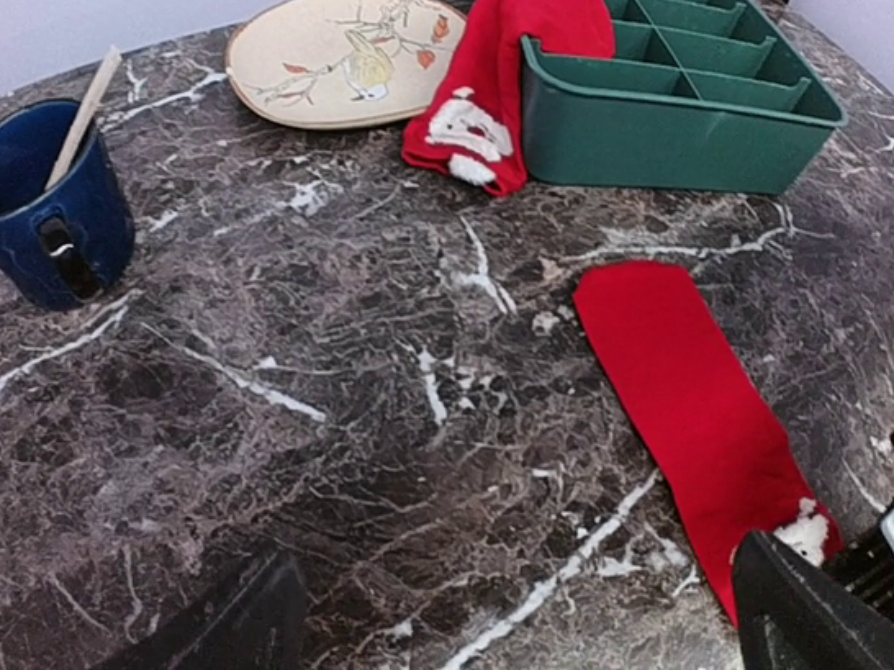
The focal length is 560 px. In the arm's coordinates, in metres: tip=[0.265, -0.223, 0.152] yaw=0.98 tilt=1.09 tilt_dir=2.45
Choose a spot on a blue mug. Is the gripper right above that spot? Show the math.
Blue mug: pixel (64, 236)
Where the gripper would land: (453, 619)
Offset right in the picture ≈ -0.184 m
Offset up in the picture ≈ 0.121 m
Picture right, in the arm's axes = (cos(yaw), sin(yaw)) = (cos(0.98), sin(0.98)) = (0.557, 0.830)
Picture up, in the arm's axes = (-sin(yaw), cos(yaw)) = (-0.830, 0.557)
Move = offset right × picture right + offset up × picture up = -0.184 × (0.557, 0.830) + 0.121 × (-0.830, 0.557) = (-0.203, -0.085) m
Target = tip + move = (0.265, -0.223) + (-0.203, -0.085) = (0.062, -0.308) m
Length of the move = √((-0.203)² + (-0.085)²) = 0.220 m
Lined up (within 0.02 m)? 0.220 ≥ 0.02, so no
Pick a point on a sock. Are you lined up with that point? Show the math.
Sock: pixel (719, 444)
Where the gripper would land: (453, 619)
Offset right in the picture ≈ 0.130 m
Offset up in the picture ≈ 0.080 m
Picture right, in the arm's axes = (cos(yaw), sin(yaw)) = (cos(0.98), sin(0.98)) = (0.557, 0.830)
Picture up, in the arm's axes = (-sin(yaw), cos(yaw)) = (-0.830, 0.557)
Move = offset right × picture right + offset up × picture up = 0.130 × (0.557, 0.830) + 0.080 × (-0.830, 0.557) = (0.006, 0.152) m
Target = tip + move = (0.265, -0.223) + (0.006, 0.152) = (0.271, -0.071) m
Length of the move = √(0.006² + 0.152²) = 0.152 m
Lined up (within 0.02 m)? 0.152 ≥ 0.02, so no
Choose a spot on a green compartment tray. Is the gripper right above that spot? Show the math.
Green compartment tray: pixel (613, 133)
Where the gripper would land: (453, 619)
Offset right in the picture ≈ 0.078 m
Offset up in the picture ≈ 0.248 m
Picture right, in the arm's axes = (cos(yaw), sin(yaw)) = (cos(0.98), sin(0.98)) = (0.557, 0.830)
Picture up, in the arm's axes = (-sin(yaw), cos(yaw)) = (-0.830, 0.557)
Move = offset right × picture right + offset up × picture up = 0.078 × (0.557, 0.830) + 0.248 × (-0.830, 0.557) = (-0.162, 0.203) m
Target = tip + move = (0.265, -0.223) + (-0.162, 0.203) = (0.103, -0.020) m
Length of the move = √((-0.162)² + 0.203²) = 0.260 m
Lined up (within 0.02 m)? 0.260 ≥ 0.02, so no
